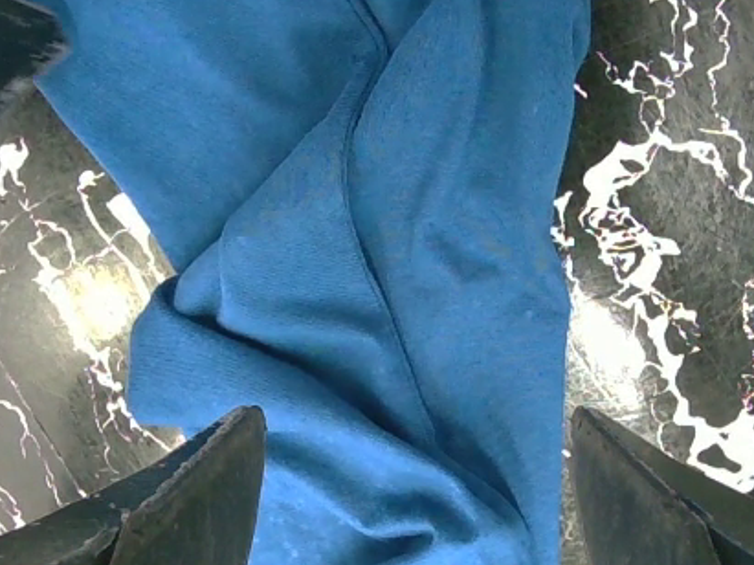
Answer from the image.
What lateral offset separates the blue cloth at pixel (318, 76) from the gripper's fingertips in mm? Return JSON. Count right as positive.

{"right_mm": -31}

Along the approach vector, what's the offset from the TCP to the blue cloth at pixel (318, 76) in mm? Return JSON.

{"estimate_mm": 127}

